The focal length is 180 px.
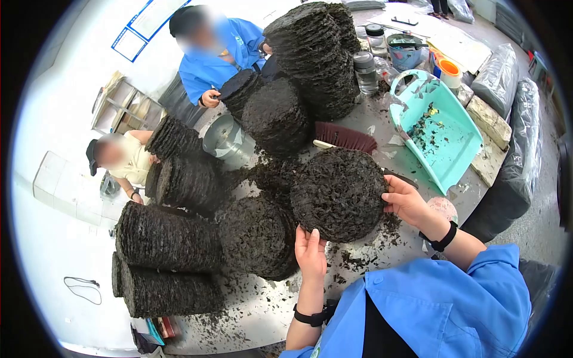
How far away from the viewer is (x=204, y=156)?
2.736 feet

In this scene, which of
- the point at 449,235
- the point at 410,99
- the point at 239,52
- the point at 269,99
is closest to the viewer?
the point at 449,235

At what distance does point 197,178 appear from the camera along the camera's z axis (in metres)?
0.671

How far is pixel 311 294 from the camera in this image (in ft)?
1.105

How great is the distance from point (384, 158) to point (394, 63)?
1.419ft

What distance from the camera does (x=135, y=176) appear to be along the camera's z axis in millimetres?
938

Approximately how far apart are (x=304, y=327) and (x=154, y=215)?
51.4 centimetres

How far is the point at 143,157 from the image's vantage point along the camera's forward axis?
35.87 inches

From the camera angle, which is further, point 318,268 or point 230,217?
point 230,217

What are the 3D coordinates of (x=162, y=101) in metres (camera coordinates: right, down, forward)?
(-2.094, -1.346, 2.187)

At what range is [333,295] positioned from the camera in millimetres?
443

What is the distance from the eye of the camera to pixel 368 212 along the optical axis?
35.5 centimetres

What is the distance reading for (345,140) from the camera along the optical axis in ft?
1.744

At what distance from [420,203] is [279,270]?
1.195 feet

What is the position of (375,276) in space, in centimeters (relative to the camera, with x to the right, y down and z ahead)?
(16.7, 18.3, 31.0)

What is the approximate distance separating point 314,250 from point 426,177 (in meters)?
0.382

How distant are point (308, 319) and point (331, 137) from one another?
50.9 cm

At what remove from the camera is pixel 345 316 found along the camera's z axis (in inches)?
9.54

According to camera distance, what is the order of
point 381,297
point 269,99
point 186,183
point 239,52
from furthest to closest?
point 239,52 → point 186,183 → point 269,99 → point 381,297

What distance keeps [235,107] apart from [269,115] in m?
0.317

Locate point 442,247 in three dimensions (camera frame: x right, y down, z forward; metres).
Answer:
(0.312, 0.129, 0.272)

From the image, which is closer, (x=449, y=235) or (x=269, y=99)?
(x=449, y=235)
